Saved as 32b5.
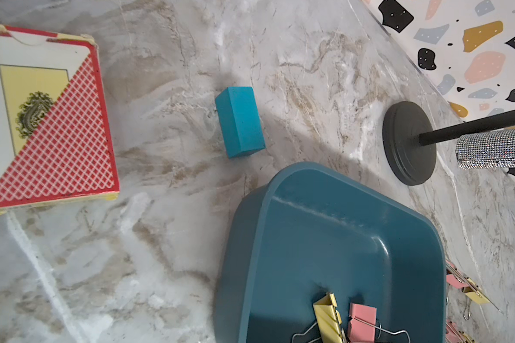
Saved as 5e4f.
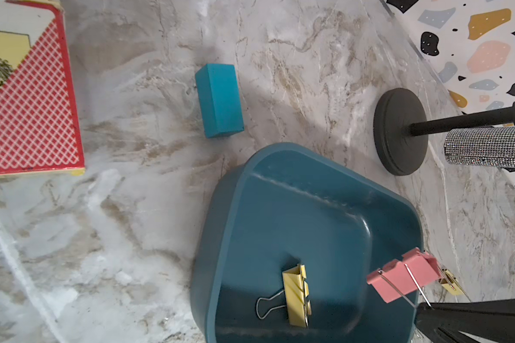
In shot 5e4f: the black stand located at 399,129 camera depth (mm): 385
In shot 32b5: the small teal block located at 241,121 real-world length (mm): 53
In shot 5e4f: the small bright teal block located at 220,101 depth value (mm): 227
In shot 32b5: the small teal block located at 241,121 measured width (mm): 34
